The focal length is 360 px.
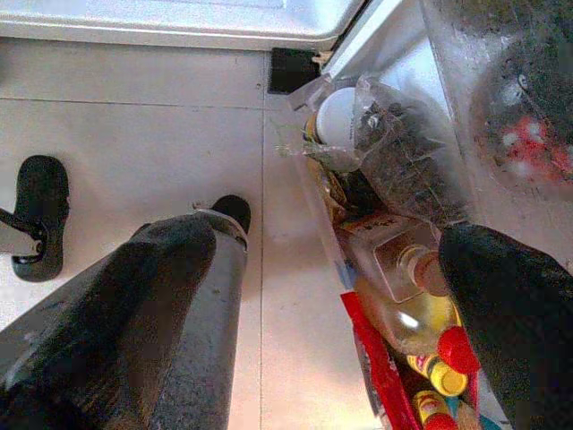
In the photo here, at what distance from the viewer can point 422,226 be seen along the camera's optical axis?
0.340m

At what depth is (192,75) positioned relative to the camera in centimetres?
62.4

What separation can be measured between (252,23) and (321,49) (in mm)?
115

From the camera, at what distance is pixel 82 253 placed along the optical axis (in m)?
0.622

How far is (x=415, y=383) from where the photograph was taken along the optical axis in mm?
429

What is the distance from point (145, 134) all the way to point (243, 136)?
16.8 cm

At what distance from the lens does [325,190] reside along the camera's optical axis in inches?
17.48

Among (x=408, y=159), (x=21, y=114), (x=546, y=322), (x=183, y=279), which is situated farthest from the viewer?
(x=21, y=114)

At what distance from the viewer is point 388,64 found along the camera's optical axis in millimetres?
425

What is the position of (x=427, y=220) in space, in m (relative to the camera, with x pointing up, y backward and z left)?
(-0.009, -0.338, -0.131)

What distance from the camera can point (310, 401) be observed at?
656 millimetres

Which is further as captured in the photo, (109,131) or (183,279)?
(109,131)

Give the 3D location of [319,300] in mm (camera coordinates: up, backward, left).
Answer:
(-166, -671, -60)

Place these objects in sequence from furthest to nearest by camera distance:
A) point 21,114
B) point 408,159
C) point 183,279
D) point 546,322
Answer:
point 21,114 > point 408,159 > point 183,279 > point 546,322

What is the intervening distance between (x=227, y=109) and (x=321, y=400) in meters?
0.548

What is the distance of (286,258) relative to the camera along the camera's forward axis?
65.8cm

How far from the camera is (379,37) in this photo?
371 millimetres

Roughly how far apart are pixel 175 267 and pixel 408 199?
0.315 meters

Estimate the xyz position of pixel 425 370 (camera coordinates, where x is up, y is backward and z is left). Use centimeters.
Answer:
(-17.2, -39.1, -15.0)

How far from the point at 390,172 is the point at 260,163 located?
321mm

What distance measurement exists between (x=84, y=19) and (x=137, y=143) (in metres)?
0.192

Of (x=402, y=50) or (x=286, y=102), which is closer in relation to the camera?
(x=402, y=50)
